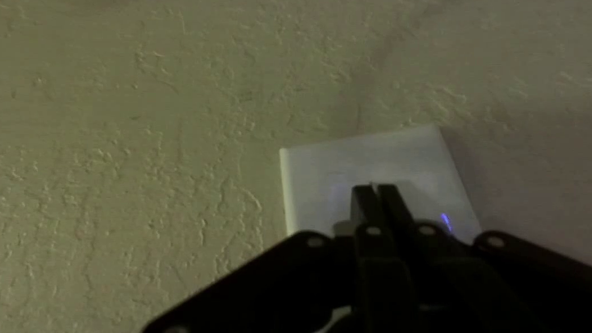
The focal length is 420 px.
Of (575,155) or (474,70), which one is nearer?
(575,155)

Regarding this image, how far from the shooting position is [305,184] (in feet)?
0.645

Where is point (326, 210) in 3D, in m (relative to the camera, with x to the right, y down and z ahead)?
(0.014, 0.020, 0.187)

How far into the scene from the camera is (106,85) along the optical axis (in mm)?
262

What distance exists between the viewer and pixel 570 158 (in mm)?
187

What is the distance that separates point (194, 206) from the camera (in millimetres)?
200

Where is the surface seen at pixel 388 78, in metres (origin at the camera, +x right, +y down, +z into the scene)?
(0.051, -0.049, 0.232)

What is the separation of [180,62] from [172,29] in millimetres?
38

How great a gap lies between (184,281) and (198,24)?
0.181 m

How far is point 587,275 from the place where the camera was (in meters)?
0.103

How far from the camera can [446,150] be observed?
0.198m

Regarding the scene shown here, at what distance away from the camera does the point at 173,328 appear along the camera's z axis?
8.6cm

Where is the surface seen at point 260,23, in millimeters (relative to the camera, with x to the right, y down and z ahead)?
(-23, -94, 277)

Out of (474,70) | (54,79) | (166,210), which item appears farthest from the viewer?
(54,79)

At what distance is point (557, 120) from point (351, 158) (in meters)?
0.102

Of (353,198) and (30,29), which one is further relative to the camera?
(30,29)

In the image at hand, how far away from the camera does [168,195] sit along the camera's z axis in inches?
8.12

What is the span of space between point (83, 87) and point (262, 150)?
13.2 cm

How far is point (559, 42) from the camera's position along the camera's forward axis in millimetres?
230

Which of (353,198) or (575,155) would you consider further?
(575,155)

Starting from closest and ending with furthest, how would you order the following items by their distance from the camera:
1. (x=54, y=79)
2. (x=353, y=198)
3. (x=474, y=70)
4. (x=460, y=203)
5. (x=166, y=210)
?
(x=353, y=198)
(x=460, y=203)
(x=166, y=210)
(x=474, y=70)
(x=54, y=79)

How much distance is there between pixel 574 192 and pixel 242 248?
146mm

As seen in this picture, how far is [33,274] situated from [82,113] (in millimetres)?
100
